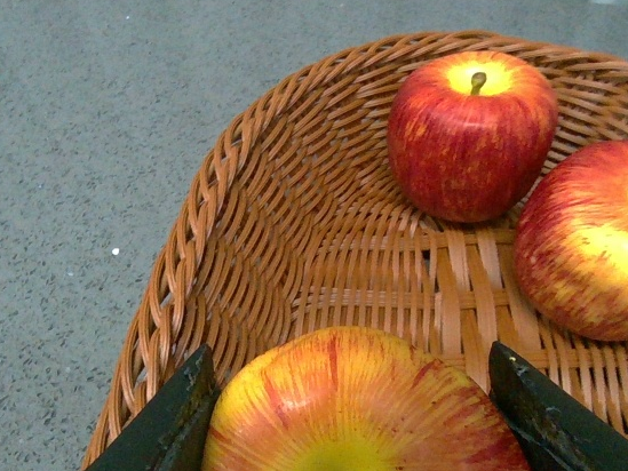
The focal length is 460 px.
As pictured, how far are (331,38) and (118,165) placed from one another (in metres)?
0.199

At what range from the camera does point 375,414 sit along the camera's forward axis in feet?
0.252

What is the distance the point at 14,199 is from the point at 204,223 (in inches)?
6.44

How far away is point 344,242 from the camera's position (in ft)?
0.727

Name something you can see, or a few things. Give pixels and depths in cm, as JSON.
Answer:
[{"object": "red-and-yellow apple", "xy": [363, 430], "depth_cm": 7.6}]

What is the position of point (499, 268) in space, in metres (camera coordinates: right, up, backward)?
(0.085, -0.015, -0.210)

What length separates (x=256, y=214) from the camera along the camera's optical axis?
0.619 feet

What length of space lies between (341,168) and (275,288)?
0.078 meters

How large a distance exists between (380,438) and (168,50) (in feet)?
1.171

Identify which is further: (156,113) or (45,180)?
(156,113)

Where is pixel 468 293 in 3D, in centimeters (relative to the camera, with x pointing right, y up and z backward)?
(6.9, -2.6, -20.4)

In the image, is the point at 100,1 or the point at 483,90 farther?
the point at 100,1

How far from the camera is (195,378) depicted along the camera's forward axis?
0.261 ft

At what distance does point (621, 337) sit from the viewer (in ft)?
0.549

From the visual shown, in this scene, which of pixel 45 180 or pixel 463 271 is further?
pixel 45 180

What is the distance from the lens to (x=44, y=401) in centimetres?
18.2

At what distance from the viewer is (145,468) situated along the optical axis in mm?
61

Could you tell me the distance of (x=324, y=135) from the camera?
23.0 centimetres
